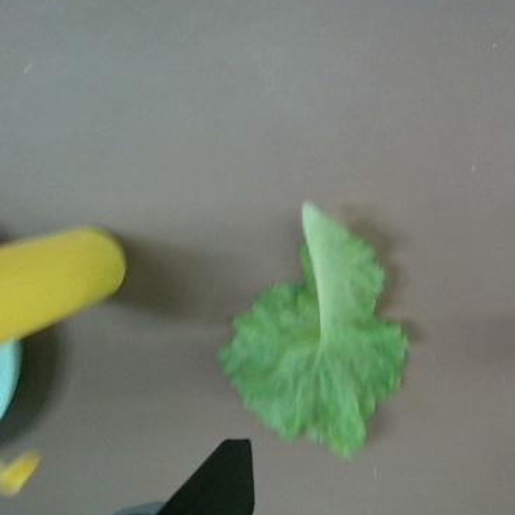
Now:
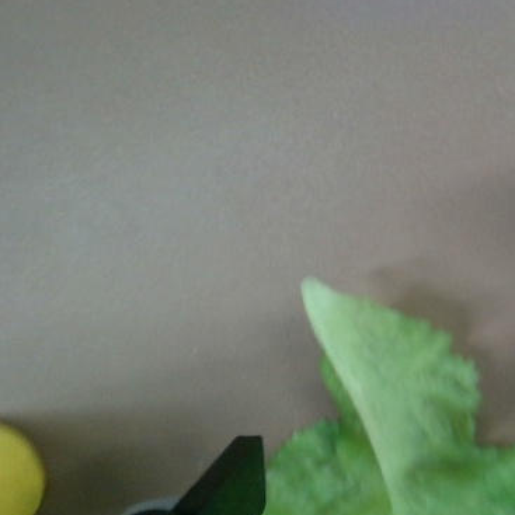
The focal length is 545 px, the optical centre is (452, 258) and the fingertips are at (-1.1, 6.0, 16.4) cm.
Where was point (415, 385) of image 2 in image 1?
[349, 272]
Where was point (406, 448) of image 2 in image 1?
[335, 305]
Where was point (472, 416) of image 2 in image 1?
[375, 298]
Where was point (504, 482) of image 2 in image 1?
[386, 341]
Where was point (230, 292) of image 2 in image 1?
[259, 194]
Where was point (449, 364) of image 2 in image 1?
[370, 266]
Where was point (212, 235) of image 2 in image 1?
[257, 158]
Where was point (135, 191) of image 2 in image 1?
[216, 119]
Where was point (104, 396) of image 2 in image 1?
[171, 234]
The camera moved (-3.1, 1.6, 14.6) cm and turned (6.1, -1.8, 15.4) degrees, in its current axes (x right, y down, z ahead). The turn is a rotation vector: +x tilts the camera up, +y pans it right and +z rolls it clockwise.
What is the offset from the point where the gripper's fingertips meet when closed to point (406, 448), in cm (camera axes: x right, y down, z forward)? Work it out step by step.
Same point in image 1: (335, 305)
Lens distortion: small
With the camera's turn undone = (335, 305) rotated by (-6.1, 1.8, -15.4) degrees = (375, 391)
Shift in y = 391 - 448 = -57 px
Pixels from centre = 391 - 258 = 133 px
Depth = (focal length * move down - pixels from centre * move ahead) / shift = (545 * 1.6 - 133 * 14.6) / (-57) = (872 - 1941.8) / (-57) = -1069.8 / (-57) = 18.8 cm
Right of the camera = (x - centre x) * depth / focal length = (406 - 452) * 18.8 / 545 = -1.6 cm
Down from the camera = (y - centre y) * depth / focal length = (448 - 258) * 18.8 / 545 = 6.6 cm
From the fingertips = (right, down, depth) - fingertips = (-1.6, 6.6, 18.8) - (-1.1, 6.0, 16.4) = (-0.5, 0.6, 2.4) cm
Between the fingers? no
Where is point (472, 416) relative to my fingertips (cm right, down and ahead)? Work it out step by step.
Same point in image 1: (375, 298)
Lens distortion: small
With the camera's turn undone = (375, 298) rotated by (-6.1, 1.8, -15.4) degrees = (412, 373)
Shift in x = 412 - 472 = -60 px
Pixels from centre = 412 - 452 = -40 px
Depth = (focal length * move right - pixels from centre * move ahead) / shift = (545 * (-3.1) - (-40) * 14.6) / (-60) = (-1689.5 - (-584)) / (-60) = -1105.5 / (-60) = 18.4 cm
Right of the camera = (x - centre x) * depth / focal length = (472 - 452) * 18.4 / 545 = 0.7 cm
Down from the camera = (y - centre y) * depth / focal length = (416 - 258) * 18.4 / 545 = 5.3 cm
From the fingertips = (right, down, depth) - fingertips = (0.7, 5.3, 18.4) - (-1.1, 6.0, 16.4) = (1.8, -0.7, 2.0) cm
Between the fingers? no
